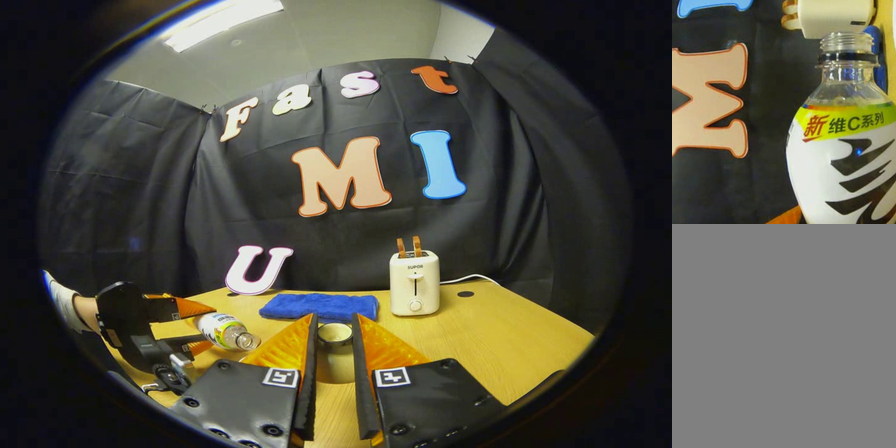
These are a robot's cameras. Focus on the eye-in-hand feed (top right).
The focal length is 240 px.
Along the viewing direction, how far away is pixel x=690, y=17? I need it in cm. Approx. 72.3 centimetres
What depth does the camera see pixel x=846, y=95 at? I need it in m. Approx. 0.084 metres
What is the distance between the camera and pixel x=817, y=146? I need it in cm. Approx. 8.0 centimetres
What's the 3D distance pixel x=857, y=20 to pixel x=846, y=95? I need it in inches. Approx. 13.2 inches
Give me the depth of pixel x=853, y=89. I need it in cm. Approx. 8.5 centimetres
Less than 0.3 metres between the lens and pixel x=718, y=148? Nope
